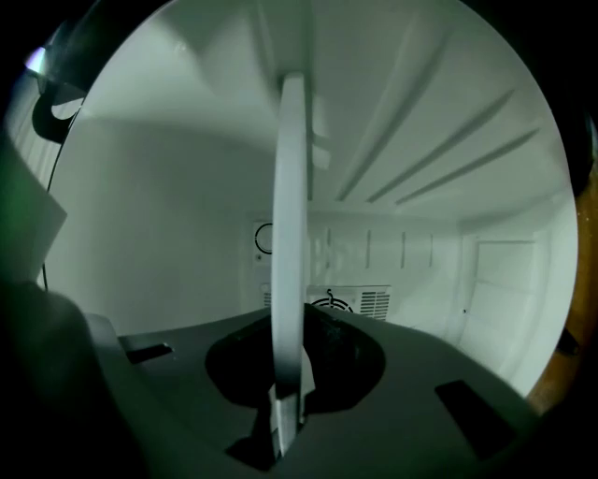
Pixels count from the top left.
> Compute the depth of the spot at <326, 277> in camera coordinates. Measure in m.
The camera is 0.199 m from the spot at <326, 277>.
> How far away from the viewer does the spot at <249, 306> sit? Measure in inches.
About 8.1 in from the camera.
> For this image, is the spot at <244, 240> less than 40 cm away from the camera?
yes
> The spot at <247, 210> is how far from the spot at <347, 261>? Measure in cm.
It comes to 16.6 cm.
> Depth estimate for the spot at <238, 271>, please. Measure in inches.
That's 8.1 in.
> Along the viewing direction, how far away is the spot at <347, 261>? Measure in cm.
Roughly 19.8 cm from the viewpoint.
